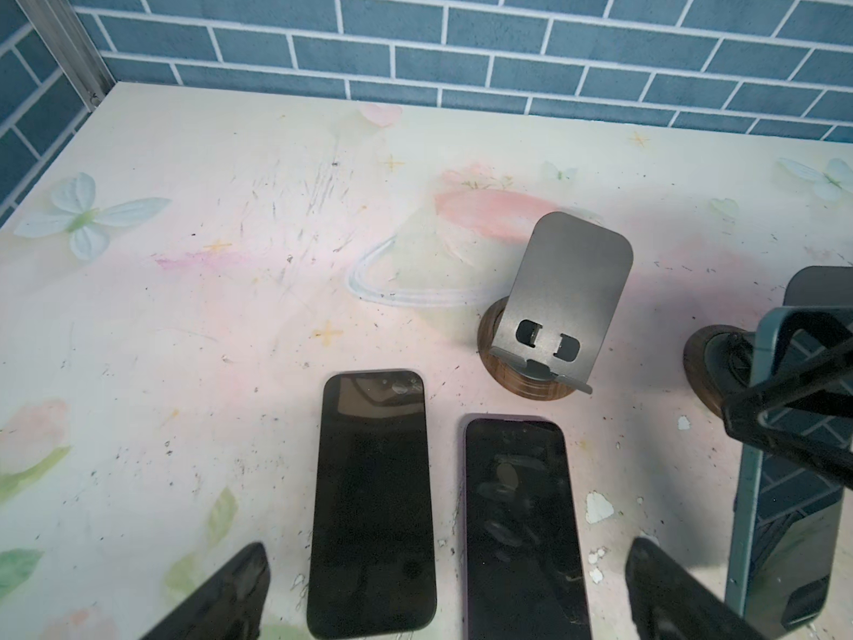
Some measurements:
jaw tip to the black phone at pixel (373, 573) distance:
14.6 cm
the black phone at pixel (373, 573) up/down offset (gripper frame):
down: 11.9 cm
